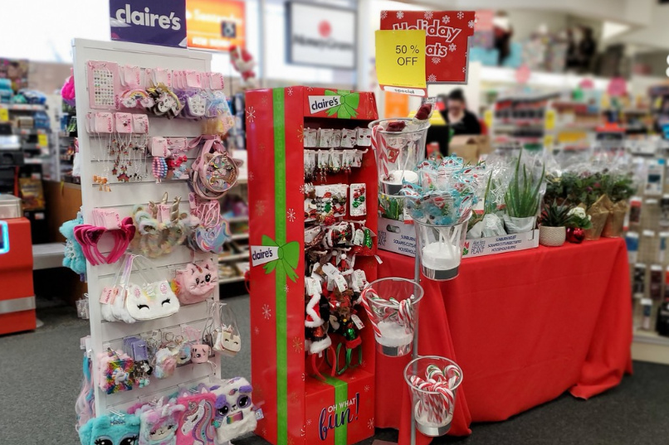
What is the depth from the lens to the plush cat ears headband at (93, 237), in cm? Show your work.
Edge pixels: (74, 237), (135, 228)
Physical span across the view ≈ 23.3 cm
Apparent span = √((135 - 74)² + (237 - 228)²) = 62 px
Focal length ≈ 620 px
Depth = focal length × physical span / apparent span = 620 × 23.3 / 62 = 233.0 cm
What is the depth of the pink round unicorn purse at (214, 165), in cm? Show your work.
Edge pixels: (214, 137), (214, 199)
Physical span across the view ≈ 25.6 cm
Apparent span = 199 - 137 = 62 px
Depth = focal length × physical span / apparent span = 620 × 25.6 / 62 = 256.0 cm
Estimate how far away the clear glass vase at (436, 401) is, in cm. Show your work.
Edge pixels: (433, 355), (433, 436)
Physical span across the view ≈ 34.6 cm
Apparent span = 436 - 355 = 81 px
Depth = focal length × physical span / apparent span = 620 × 34.6 / 81 = 264.8 cm
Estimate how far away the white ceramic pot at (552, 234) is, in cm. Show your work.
Edge pixels: (539, 235), (566, 235)
Physical span across the view ≈ 14.3 cm
Apparent span = 566 - 539 = 27 px
Depth = focal length × physical span / apparent span = 620 × 14.3 / 27 = 328.4 cm
